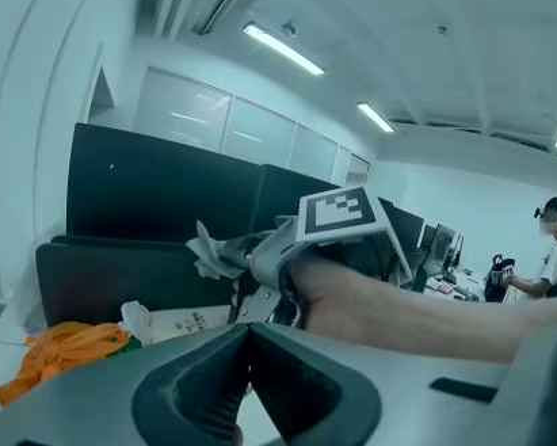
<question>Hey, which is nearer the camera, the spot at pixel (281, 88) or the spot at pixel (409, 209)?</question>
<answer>the spot at pixel (281, 88)</answer>
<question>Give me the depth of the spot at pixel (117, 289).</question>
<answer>0.9 ft</answer>
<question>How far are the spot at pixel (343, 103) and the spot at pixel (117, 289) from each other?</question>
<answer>15.3 ft</answer>
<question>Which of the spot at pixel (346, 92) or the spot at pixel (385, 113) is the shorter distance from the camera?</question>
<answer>the spot at pixel (346, 92)</answer>
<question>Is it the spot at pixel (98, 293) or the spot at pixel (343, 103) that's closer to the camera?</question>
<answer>the spot at pixel (98, 293)</answer>
